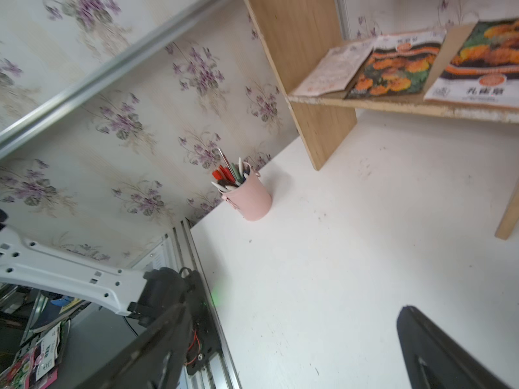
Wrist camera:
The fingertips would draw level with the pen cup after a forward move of 400 mm.
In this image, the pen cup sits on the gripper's left.
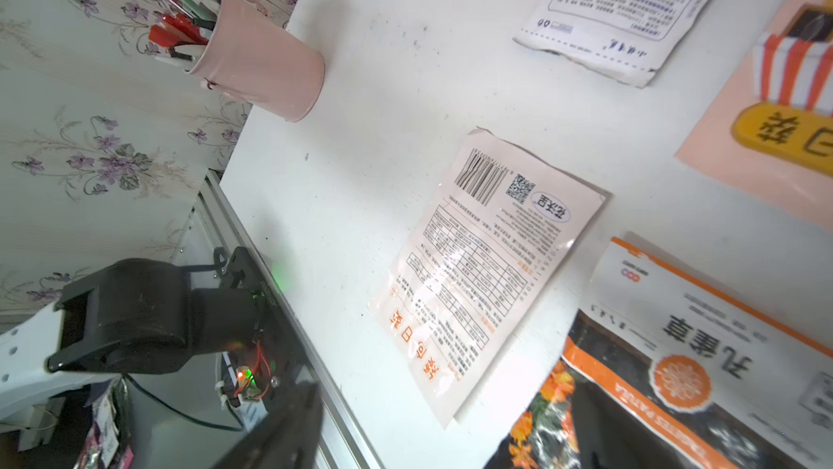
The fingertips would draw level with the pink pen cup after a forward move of 299 mm.
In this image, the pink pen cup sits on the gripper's left.
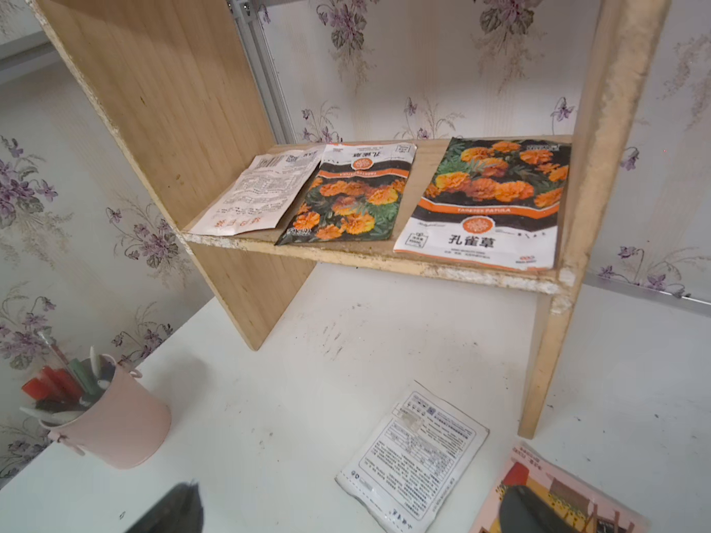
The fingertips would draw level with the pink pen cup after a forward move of 247 mm.
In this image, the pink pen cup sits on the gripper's left.
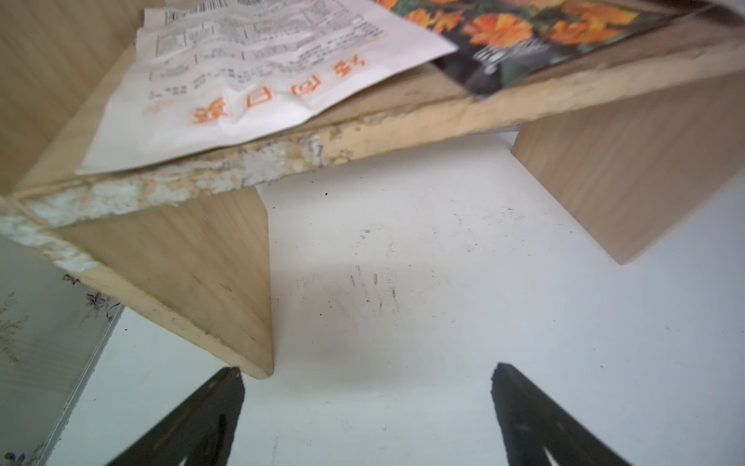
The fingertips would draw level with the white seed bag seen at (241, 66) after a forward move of 49 mm.
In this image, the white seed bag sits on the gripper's left.
